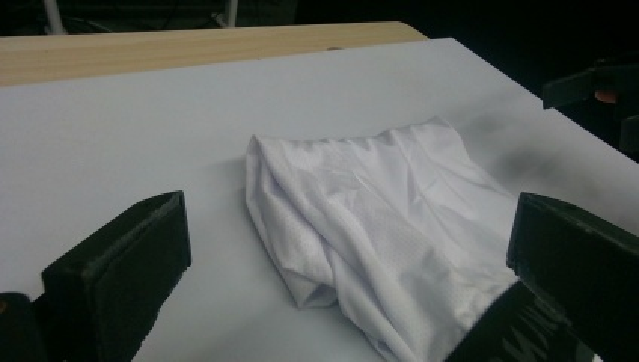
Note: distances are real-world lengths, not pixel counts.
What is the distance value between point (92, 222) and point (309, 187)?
0.114 m

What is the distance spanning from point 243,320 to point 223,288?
1.8 cm

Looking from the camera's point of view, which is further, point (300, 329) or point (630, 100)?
point (630, 100)

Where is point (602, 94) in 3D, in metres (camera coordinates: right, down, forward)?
(0.247, -0.075, 0.281)

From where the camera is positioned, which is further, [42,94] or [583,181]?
[583,181]

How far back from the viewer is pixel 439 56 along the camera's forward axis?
479 millimetres

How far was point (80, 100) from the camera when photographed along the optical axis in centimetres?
21.9

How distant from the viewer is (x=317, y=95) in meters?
0.309

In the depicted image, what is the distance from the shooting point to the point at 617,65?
0.270 metres

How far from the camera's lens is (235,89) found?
0.912 feet

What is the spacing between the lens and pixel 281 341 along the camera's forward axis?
6.06 inches

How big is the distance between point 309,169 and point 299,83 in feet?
0.469

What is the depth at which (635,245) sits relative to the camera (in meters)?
0.062

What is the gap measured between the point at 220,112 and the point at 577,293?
239 millimetres

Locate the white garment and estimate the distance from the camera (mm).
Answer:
(377, 219), 184 mm

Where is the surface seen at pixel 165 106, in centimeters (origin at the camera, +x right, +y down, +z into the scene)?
(-11.2, -5.4, 23.9)

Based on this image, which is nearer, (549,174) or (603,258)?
(603,258)

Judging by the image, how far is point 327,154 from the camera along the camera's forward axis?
220 millimetres
